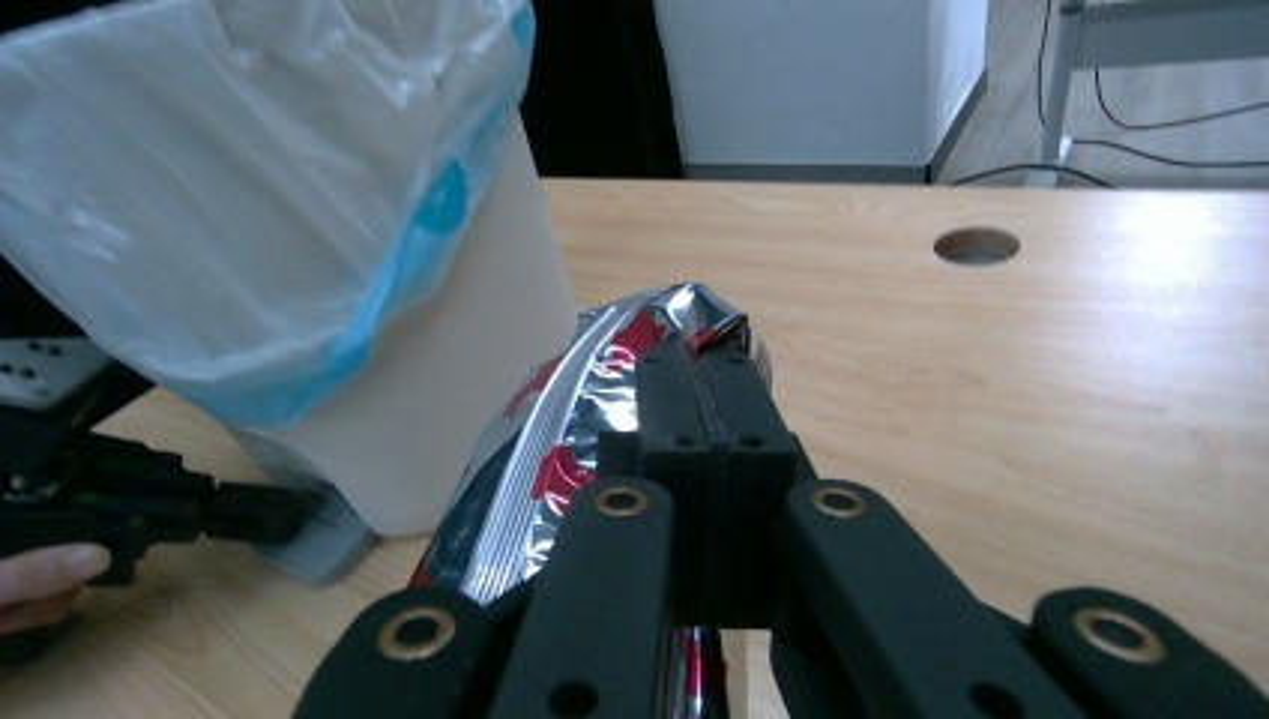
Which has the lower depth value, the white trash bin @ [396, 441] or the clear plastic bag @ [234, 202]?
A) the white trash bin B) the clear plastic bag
B
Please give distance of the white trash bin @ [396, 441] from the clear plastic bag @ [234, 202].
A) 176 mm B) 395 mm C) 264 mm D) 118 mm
D
